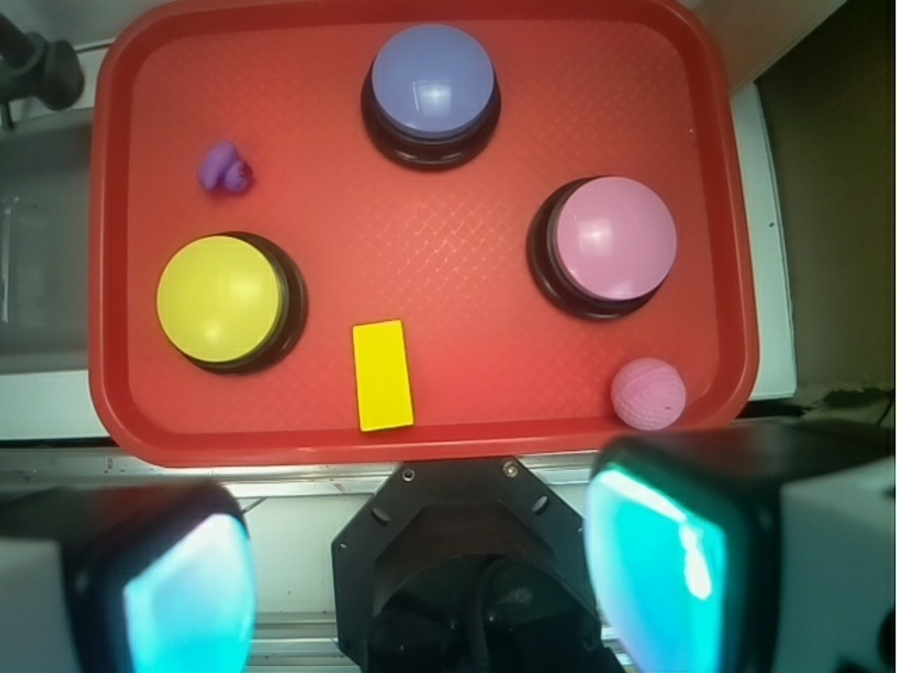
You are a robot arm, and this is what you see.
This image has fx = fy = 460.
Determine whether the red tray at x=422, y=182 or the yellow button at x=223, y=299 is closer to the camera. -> The yellow button
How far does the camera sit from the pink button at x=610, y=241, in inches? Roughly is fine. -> 10in
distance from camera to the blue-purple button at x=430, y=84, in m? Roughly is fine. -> 0.25m
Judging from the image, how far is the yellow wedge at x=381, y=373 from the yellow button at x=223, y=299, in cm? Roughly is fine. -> 9cm
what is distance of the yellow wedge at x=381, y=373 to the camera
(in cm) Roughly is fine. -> 26cm
